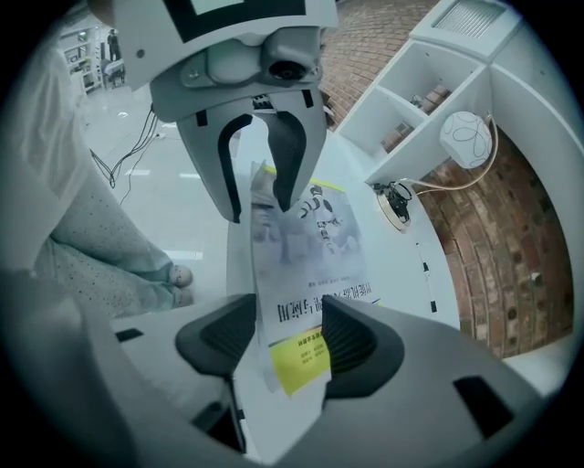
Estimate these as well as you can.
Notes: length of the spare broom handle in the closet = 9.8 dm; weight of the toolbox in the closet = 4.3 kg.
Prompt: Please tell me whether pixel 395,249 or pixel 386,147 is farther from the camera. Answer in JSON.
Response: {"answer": "pixel 386,147"}

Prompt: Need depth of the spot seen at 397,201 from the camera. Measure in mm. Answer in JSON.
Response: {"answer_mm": 318}

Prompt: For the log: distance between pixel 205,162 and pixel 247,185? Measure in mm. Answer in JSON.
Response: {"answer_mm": 105}

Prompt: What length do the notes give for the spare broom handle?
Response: The notes give the spare broom handle's length as 9.8 dm.

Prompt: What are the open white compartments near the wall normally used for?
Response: Storing or displaying things

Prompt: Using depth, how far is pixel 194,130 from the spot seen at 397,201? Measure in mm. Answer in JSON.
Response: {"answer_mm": 434}

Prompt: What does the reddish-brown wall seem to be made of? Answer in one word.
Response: Brick

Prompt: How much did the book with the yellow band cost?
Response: The photo can't show that.

